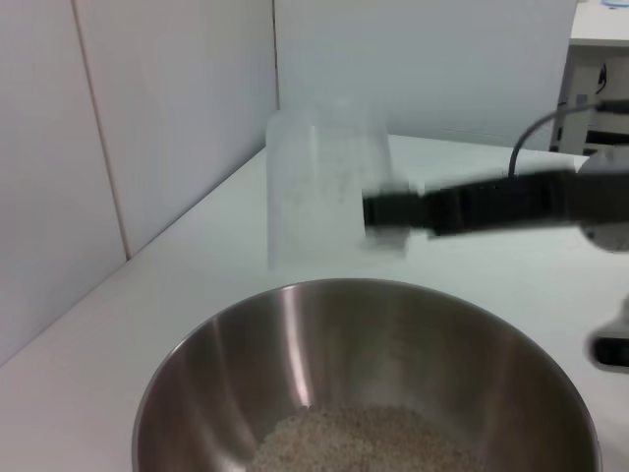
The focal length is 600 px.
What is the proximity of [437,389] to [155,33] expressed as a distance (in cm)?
40.9

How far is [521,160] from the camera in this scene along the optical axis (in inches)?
29.50

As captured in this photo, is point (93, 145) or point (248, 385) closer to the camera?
point (248, 385)

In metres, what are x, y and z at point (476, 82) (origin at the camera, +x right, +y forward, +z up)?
(0.225, 0.808, 0.210)

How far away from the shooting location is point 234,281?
1.800ft

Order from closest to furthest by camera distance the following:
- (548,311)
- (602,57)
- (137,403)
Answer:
(137,403), (548,311), (602,57)

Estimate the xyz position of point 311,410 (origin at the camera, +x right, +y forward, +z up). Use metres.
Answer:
(0.002, 0.404, -0.116)

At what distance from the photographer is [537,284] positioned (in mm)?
527

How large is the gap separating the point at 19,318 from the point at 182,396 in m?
0.201

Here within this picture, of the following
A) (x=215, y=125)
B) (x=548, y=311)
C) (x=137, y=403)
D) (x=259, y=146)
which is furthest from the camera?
(x=259, y=146)

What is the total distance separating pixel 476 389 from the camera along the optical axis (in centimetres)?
37.5

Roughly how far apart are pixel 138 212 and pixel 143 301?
102mm

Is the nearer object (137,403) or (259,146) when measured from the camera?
(137,403)

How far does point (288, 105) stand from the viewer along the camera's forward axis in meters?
0.884

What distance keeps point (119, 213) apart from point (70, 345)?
0.135 m

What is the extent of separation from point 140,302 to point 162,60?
236 millimetres

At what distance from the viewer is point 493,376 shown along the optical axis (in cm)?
36.6

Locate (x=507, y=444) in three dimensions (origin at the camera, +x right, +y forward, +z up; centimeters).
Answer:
(11.6, 35.1, -12.0)

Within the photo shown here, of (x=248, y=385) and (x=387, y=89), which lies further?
(x=387, y=89)

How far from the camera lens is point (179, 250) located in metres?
0.599

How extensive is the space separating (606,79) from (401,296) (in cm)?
143.7

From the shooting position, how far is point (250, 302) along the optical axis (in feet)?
1.283

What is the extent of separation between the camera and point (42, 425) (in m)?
0.412
